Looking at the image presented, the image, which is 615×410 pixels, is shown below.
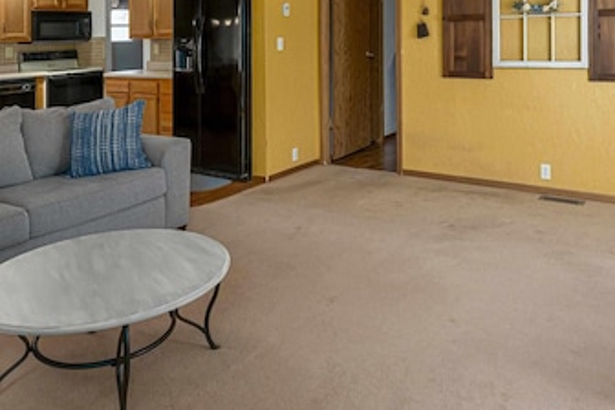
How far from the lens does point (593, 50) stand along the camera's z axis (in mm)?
4965

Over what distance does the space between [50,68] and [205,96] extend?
3.14 meters

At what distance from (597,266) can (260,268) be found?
1.90m

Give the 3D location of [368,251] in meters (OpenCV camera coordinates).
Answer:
(0.37, 0.28, 4.02)

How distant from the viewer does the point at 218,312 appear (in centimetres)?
316

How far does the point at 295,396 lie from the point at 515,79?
12.6 ft

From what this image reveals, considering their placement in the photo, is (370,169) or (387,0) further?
(387,0)

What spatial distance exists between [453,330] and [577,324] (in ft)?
1.88

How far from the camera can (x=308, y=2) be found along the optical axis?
6.19 meters

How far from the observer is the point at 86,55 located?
853 cm

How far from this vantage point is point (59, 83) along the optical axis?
7778 mm

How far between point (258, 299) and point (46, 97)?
5536 millimetres

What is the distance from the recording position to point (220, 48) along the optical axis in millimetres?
5859

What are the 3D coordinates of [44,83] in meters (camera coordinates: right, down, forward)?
(-3.15, -1.46, 7.66)

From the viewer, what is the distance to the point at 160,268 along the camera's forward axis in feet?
8.33

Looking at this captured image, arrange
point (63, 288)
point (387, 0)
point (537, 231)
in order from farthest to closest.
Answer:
point (387, 0), point (537, 231), point (63, 288)

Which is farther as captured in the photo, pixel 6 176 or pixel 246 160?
pixel 246 160

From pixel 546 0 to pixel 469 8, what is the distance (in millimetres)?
630

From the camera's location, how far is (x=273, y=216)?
4772mm

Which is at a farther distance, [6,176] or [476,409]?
[6,176]

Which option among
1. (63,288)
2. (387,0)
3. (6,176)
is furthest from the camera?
(387,0)

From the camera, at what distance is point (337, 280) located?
11.7ft

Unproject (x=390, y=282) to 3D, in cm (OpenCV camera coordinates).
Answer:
(44, 41, 353)
